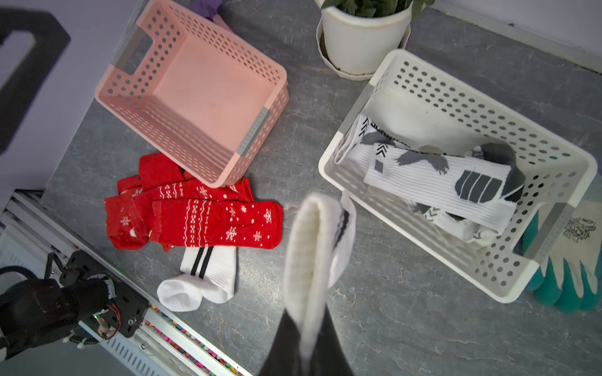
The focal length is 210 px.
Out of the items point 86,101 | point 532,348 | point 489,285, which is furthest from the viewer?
point 86,101

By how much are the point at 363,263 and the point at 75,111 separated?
2.355ft

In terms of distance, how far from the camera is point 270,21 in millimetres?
424

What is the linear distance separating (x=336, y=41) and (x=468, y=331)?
0.473 metres

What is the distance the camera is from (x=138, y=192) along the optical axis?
396mm

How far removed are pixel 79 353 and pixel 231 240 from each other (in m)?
0.381

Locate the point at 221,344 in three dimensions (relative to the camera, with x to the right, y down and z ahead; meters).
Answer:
(-0.146, 0.273, 0.383)

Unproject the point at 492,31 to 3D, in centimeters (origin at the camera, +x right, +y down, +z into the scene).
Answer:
(33.4, -24.9, 37.1)

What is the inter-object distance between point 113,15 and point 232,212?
1.693ft

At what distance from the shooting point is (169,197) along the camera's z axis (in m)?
0.390

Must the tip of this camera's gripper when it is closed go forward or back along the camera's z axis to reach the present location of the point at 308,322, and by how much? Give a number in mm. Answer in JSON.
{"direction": "back", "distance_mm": 27}

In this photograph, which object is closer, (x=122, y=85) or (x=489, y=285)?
(x=489, y=285)

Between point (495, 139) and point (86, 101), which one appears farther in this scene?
point (86, 101)

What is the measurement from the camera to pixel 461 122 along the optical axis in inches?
13.60

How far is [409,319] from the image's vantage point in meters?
0.348

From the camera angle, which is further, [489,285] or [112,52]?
[112,52]

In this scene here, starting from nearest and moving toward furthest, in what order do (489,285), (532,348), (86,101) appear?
(489,285) < (532,348) < (86,101)

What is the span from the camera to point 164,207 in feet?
1.260

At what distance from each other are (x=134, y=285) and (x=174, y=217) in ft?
0.553

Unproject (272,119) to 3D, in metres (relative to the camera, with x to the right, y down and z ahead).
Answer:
(-0.053, -0.107, 0.382)

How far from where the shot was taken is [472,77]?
14.50 inches

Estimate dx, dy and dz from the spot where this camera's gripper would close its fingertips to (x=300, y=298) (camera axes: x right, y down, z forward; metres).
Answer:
(-0.001, -0.013, -0.022)

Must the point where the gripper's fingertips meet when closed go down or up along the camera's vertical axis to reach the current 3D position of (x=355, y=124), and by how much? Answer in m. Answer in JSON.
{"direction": "up", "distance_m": 0.132}

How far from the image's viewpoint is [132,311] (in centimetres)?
40.3

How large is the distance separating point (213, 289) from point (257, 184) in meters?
0.189

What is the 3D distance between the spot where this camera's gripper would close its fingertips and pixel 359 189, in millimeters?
292

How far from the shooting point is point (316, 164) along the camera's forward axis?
38.7 centimetres
